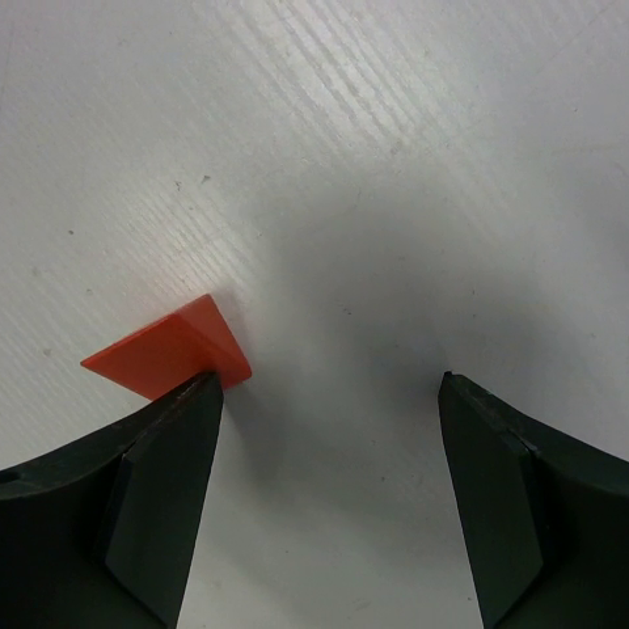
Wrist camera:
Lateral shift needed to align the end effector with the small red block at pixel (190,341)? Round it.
Something like 0.04 metres to the left.
